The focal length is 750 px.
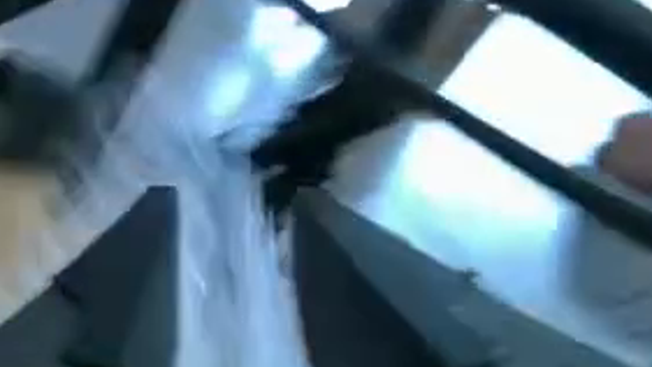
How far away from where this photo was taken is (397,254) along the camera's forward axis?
87 mm

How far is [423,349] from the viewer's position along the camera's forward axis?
2.68 inches

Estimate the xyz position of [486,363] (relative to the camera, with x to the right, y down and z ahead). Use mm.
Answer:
(12, 14, 65)

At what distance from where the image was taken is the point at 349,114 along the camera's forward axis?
0.689 meters

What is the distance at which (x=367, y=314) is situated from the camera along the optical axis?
0.079 metres

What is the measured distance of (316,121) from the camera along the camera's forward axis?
69.5 cm

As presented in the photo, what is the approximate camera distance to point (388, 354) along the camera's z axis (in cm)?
7.5

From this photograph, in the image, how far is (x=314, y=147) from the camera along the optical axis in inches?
27.55

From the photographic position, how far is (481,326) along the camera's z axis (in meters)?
0.072

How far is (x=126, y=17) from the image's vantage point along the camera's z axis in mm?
544
